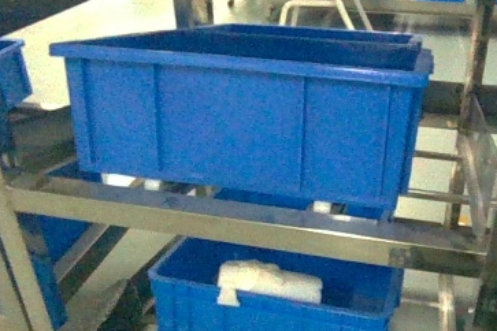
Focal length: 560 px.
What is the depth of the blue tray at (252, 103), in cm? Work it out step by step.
Physical size ≈ 44.3 cm
Edge pixels: (68, 80), (416, 124)
Apparent size = √((416 − 68)² + (124 − 80)²) = 351 px
Distance = focal length × physical size ÷ apparent size = 560 × 44.3 ÷ 351 = 70.7 cm
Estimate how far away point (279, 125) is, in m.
0.661
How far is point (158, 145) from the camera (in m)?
0.711
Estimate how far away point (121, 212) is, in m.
0.699
